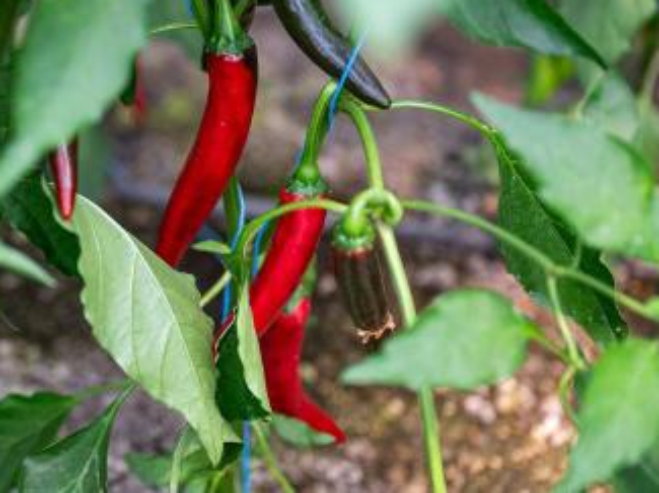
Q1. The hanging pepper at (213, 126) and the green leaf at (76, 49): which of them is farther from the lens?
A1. The hanging pepper.

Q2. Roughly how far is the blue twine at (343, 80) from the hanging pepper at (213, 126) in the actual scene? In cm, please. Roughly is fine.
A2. Approximately 7 cm.

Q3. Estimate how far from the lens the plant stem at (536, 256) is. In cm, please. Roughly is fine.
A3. Approximately 74 cm.

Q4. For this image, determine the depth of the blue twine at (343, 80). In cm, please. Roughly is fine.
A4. Approximately 87 cm.

